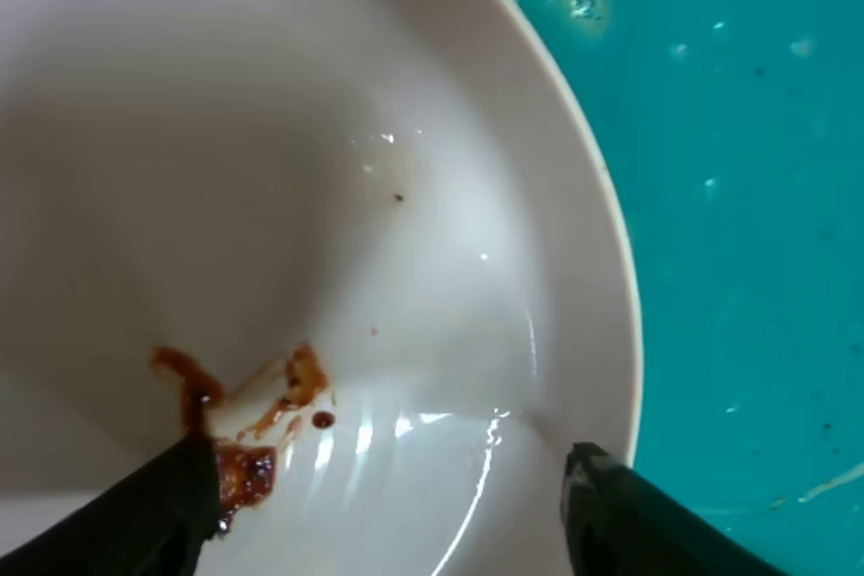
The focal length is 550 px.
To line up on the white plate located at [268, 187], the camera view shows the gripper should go up.
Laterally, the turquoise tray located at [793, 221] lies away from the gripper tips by 3.3 in right.
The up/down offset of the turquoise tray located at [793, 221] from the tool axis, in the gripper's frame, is 1.3 in up.
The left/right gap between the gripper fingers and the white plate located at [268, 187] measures 0.7 in left.
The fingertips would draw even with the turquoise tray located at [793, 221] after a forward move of 1.3 in.
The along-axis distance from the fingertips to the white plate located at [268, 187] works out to 0.7 in.
